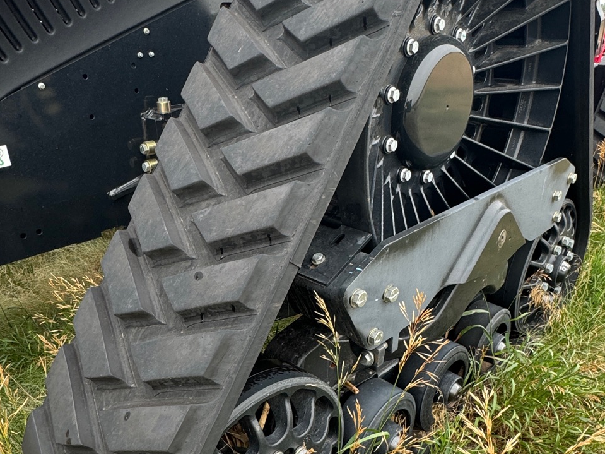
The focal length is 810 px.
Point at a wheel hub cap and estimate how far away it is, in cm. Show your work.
Location: (439, 101)
Edges: (428, 161), (449, 41)
Apparent size = sqrt((449 - 428)^2 + (161 - 41)^2) = 122 px
True size ≈ 28.6 cm
Depth = focal length * true size / apparent size = 810 * 28.6 / 122 = 189.9 cm
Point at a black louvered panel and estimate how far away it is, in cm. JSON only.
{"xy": [35, 6], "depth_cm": 202.9}
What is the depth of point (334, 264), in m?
1.807
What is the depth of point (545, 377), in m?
2.279
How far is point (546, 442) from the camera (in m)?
2.228
